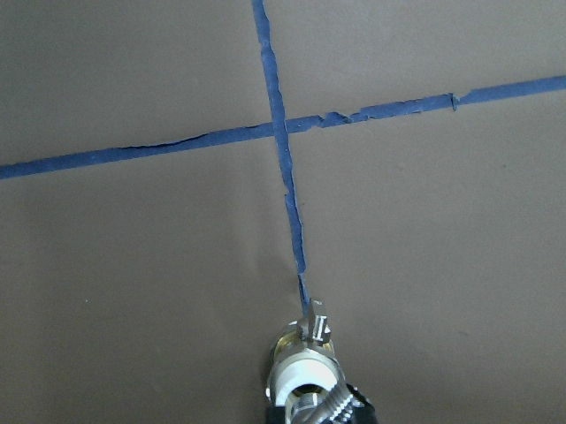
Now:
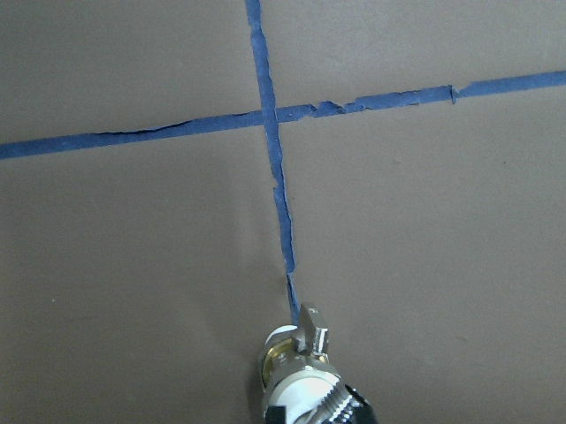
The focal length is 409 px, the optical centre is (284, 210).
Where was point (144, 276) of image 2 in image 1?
[167, 278]
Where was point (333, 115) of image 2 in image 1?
[340, 125]
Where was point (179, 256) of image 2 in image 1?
[198, 259]
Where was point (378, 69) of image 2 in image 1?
[382, 80]
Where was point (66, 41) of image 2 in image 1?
[92, 63]
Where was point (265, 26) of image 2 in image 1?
[274, 43]
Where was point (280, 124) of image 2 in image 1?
[290, 134]
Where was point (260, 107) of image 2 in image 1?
[271, 119]
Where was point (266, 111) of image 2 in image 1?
[277, 123]
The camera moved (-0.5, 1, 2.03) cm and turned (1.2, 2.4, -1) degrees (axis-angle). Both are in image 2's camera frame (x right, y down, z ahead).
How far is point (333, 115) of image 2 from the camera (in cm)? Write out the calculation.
In image 1: (340, 125)
Lens distortion: small
Corrected for the turn = (340, 125) rotated by (-1.2, -2.4, 1) degrees = (324, 135)
Parallax in y = 135 − 115 = 20 px
Pixels from centre = 135 − 210 = -75 px
Depth = (focal length × move down − pixels from centre × move ahead) ÷ parallax = (409 × 1 − (-75) × 2.03) ÷ 20 = (409 − (-152.25)) ÷ 20 = 561.25 ÷ 20 = 28.1 cm
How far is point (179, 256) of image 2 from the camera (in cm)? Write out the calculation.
In image 1: (198, 259)
Lens distortion: small
Corrected for the turn = (198, 259) rotated by (-1.2, -2.4, 1) degrees = (179, 267)
Parallax in y = 267 − 256 = 11 px
Pixels from centre = 267 − 210 = 57 px
Depth = (focal length × move down − pixels from centre × move ahead) ÷ parallax = (409 × 1 − 57 × 2.03) ÷ 11 = (409 − 115.71) ÷ 11 = 293.29 ÷ 11 = 26.7 cm
